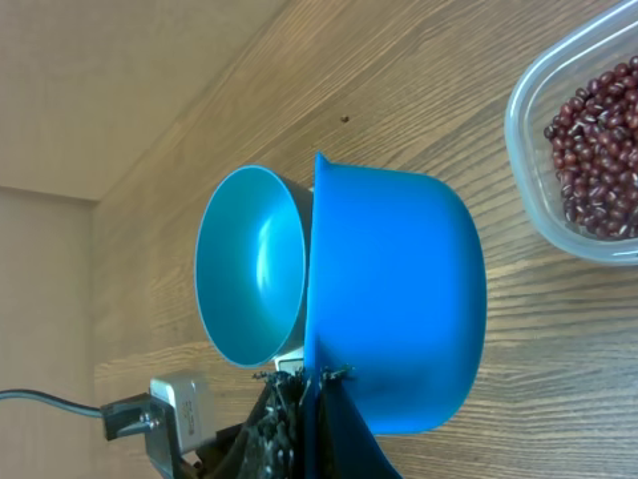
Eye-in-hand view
[request] Estimate, in the real 3D scene, the distance from the spot at (431, 370) to the spot at (283, 331).
[reply] 318 mm.
[request] Estimate, in the real 3D scene, the distance from the spot at (386, 238) to the spot at (57, 393).
[reply] 1037 mm.
[request] Estimate, in the real 3D scene, the distance from the spot at (350, 449) to the spot at (449, 237).
[reply] 56 mm.
[request] From this vantage point, how far off is the spot at (283, 331)?
[reply] 403 mm.
[request] If I'm looking through this camera, how far away is the spot at (350, 449)?
[reply] 61 mm.
[request] Along the viewing direction, how far away is the spot at (431, 370)?
[reply] 96 mm.
[request] Tell me the depth offset from the spot at (278, 257) to the spot at (57, 393).
[reply] 475 mm.
